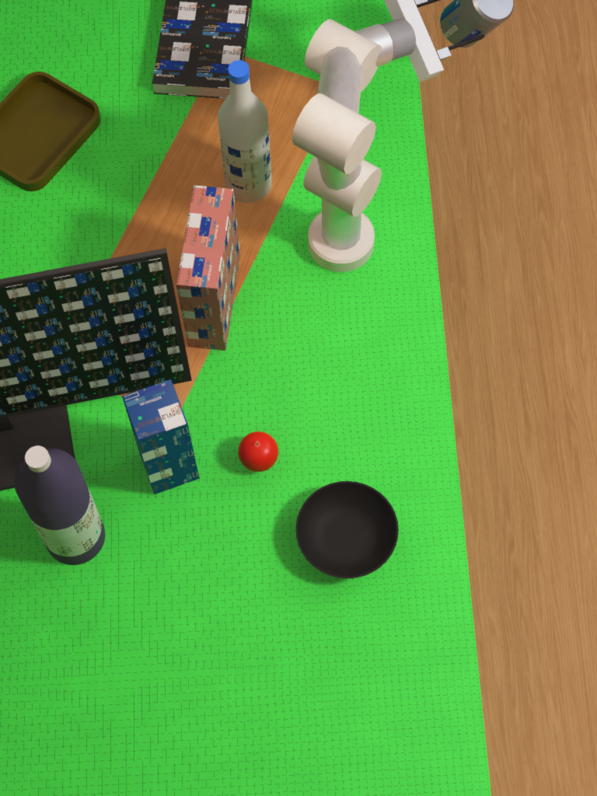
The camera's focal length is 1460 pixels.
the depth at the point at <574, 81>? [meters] 3.41
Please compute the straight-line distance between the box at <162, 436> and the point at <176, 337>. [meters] 0.14
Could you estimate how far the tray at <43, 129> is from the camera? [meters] 2.41
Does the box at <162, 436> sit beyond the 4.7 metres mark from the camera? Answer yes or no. No.
